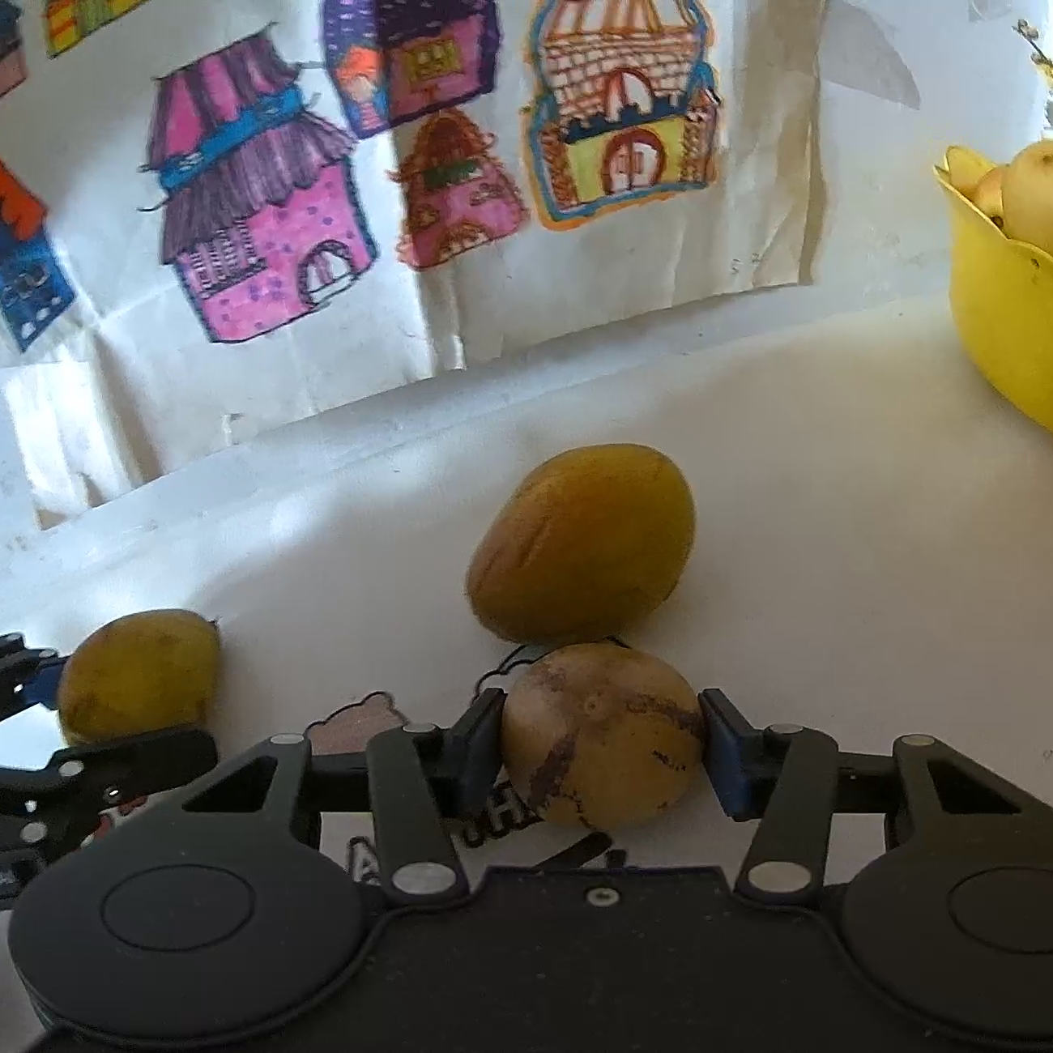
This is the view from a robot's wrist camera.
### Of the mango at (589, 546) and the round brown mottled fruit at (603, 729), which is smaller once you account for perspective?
the round brown mottled fruit

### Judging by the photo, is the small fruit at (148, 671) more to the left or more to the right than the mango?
left

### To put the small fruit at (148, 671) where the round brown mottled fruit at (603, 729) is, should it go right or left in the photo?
right

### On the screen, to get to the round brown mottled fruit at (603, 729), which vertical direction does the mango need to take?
down

